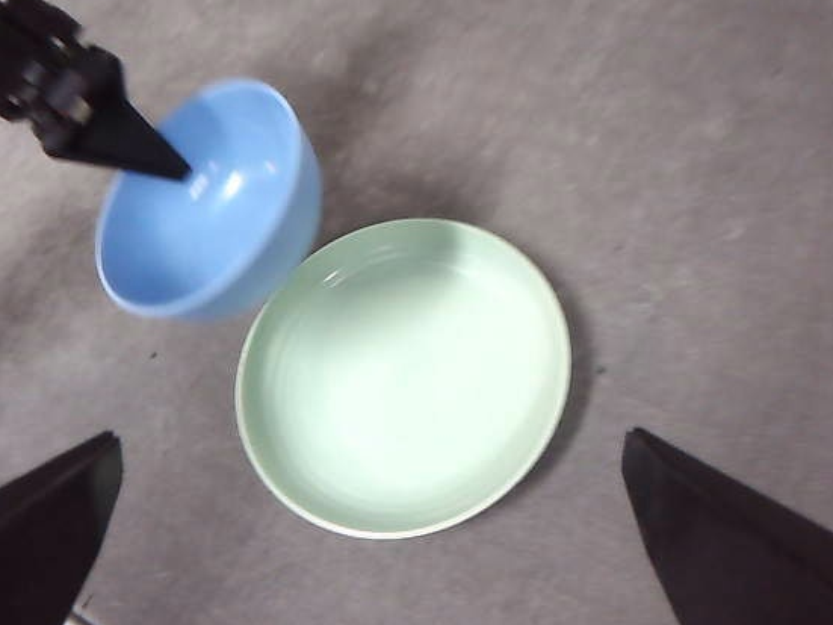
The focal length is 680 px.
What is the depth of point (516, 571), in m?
0.352
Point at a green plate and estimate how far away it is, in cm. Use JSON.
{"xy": [404, 377], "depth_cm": 41.5}
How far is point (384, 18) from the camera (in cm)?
59.0
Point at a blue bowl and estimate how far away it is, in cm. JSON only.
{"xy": [209, 200], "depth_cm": 42.0}
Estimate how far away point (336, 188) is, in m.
0.511
